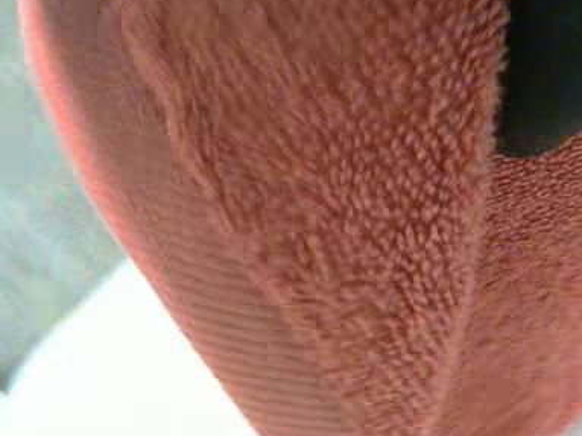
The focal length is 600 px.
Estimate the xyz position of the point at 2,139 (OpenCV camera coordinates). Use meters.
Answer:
(-0.276, -0.078, 0.606)

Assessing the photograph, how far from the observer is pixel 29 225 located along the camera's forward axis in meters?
0.643

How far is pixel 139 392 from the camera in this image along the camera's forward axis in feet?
1.629

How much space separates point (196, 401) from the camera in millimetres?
440

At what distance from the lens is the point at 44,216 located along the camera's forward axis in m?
0.644

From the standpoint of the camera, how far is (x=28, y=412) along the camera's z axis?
597 mm

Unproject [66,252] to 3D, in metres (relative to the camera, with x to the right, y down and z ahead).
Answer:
(-0.234, 0.035, 0.665)

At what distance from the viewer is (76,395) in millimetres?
558

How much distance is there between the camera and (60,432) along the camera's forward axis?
53.2 centimetres

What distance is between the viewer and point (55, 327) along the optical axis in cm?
68.6

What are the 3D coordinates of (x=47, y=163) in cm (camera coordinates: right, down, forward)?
(-24.1, -5.7, 62.8)

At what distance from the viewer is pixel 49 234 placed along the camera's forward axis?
653 mm
